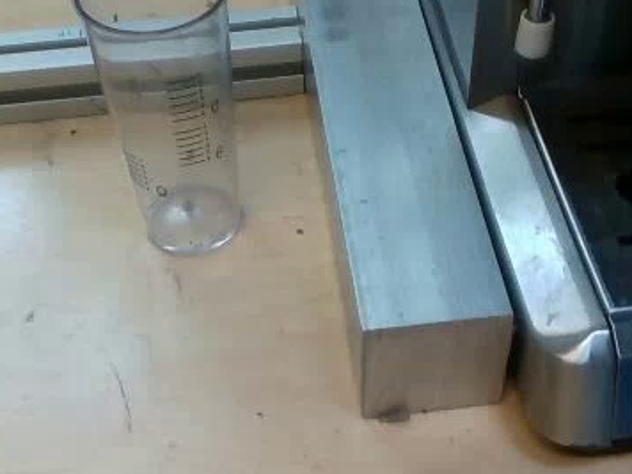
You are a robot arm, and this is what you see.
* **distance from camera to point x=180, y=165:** 40.2 cm
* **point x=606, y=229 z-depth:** 36.5 cm
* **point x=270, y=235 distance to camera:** 44.8 cm
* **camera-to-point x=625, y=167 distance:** 38.6 cm
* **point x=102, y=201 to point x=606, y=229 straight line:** 21.5 cm
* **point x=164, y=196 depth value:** 41.5 cm
